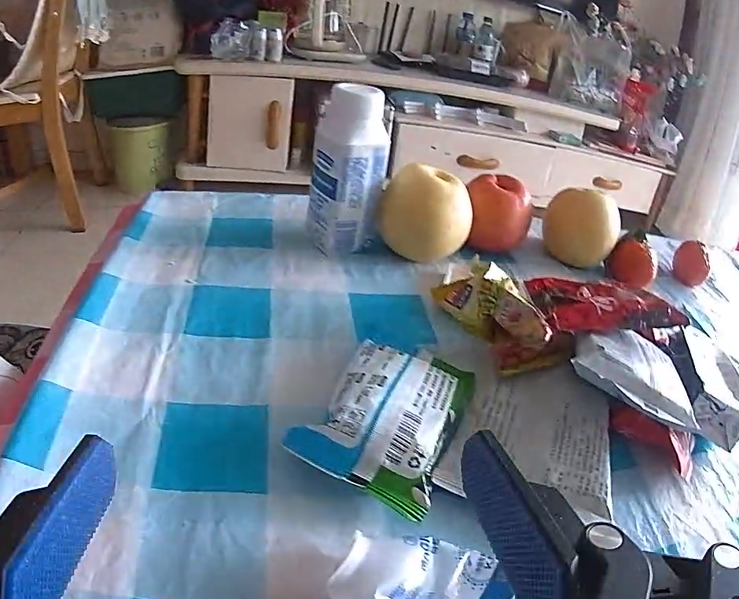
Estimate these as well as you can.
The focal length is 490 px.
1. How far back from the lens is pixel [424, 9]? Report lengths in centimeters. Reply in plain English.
Looking through the camera, pixel [424, 9] is about 146.5 centimeters away.
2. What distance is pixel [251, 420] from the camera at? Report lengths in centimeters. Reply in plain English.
From where the picture was taken, pixel [251, 420] is about 24.3 centimeters away.
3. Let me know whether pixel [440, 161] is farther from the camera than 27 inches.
Yes
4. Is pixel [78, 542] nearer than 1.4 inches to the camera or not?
No
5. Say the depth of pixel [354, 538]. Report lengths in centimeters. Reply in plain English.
Pixel [354, 538] lies at roughly 18.0 centimeters from the camera.
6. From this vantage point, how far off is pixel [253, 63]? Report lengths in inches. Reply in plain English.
Pixel [253, 63] appears at a camera distance of 47.1 inches.
